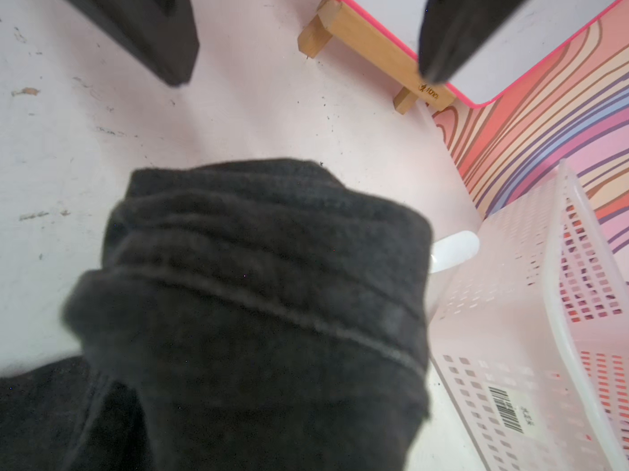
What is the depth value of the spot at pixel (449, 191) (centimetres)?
43.8
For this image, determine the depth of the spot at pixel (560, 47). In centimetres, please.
36.8
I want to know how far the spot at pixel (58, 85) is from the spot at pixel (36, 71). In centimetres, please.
0.9
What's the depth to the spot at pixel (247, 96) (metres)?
0.215
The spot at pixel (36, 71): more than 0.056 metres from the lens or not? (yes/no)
yes
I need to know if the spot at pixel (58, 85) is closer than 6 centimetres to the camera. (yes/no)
no
